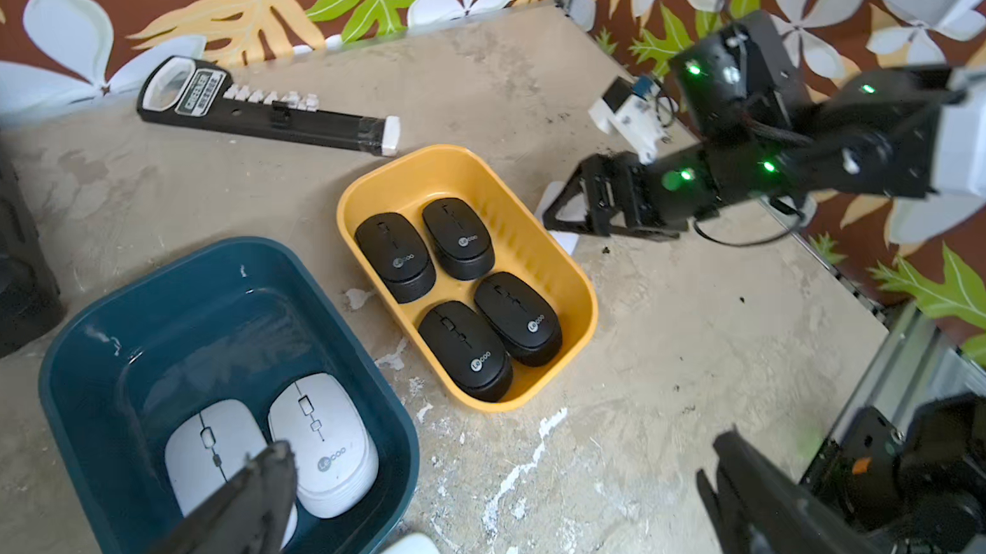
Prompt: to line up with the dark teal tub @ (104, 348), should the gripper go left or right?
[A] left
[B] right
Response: A

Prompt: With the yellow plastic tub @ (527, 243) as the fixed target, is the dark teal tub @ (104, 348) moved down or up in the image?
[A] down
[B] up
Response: B

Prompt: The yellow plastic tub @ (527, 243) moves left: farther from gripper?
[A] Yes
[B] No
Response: B

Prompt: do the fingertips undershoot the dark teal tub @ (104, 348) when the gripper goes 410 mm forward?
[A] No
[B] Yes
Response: A

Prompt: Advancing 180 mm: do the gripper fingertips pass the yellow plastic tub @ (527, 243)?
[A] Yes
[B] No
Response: B

